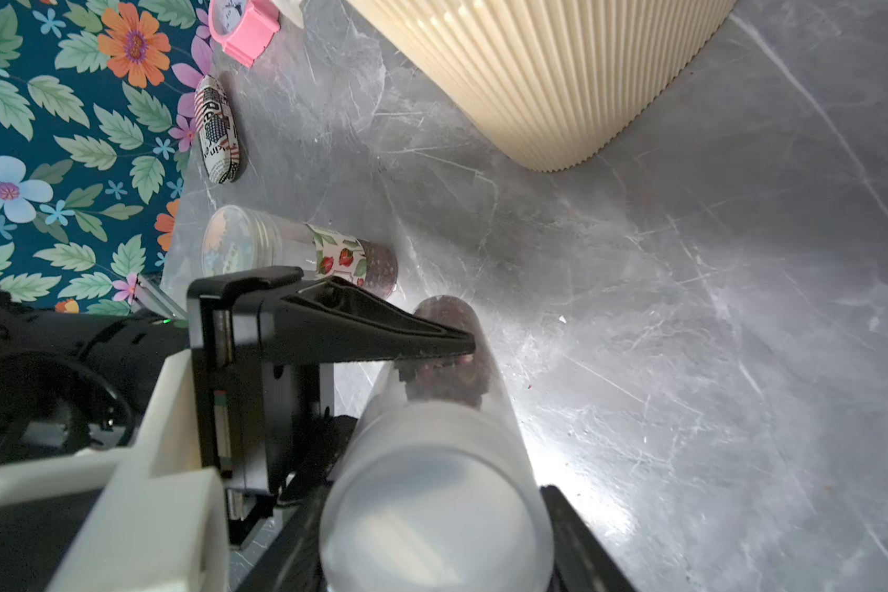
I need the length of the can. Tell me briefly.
0.157 m or so.
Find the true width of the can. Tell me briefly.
I'd put it at 0.058 m.
